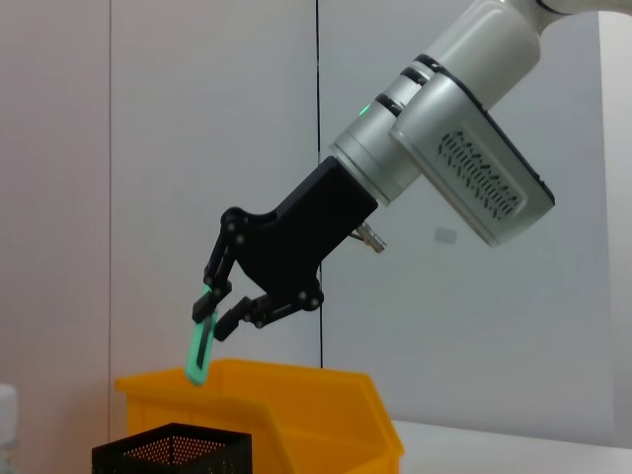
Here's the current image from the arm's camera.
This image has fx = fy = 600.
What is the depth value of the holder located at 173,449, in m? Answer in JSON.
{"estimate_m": 0.421}
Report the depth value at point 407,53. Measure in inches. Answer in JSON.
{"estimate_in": 34.2}
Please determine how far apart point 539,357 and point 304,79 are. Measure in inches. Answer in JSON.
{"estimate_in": 20.4}
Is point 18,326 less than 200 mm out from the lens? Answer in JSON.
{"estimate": false}
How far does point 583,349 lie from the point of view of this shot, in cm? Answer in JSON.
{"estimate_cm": 75.7}
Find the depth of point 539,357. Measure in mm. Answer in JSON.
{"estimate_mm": 779}
